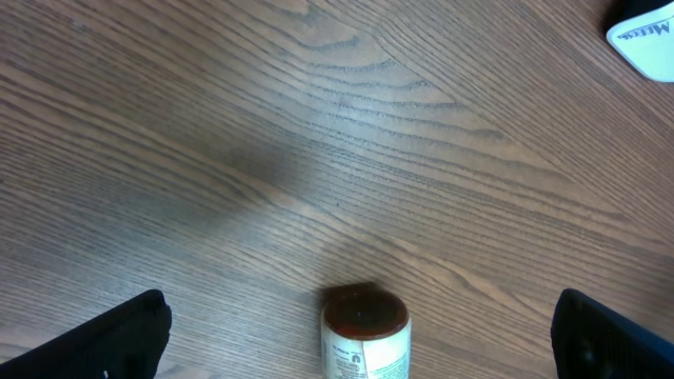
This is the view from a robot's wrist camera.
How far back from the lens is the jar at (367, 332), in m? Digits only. 0.231
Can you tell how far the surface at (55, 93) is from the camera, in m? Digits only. 0.204
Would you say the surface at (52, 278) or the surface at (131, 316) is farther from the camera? surface at (52, 278)
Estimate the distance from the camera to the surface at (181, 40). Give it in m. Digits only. 0.214
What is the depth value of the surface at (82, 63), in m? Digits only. 0.204
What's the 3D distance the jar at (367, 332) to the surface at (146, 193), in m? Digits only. 0.176
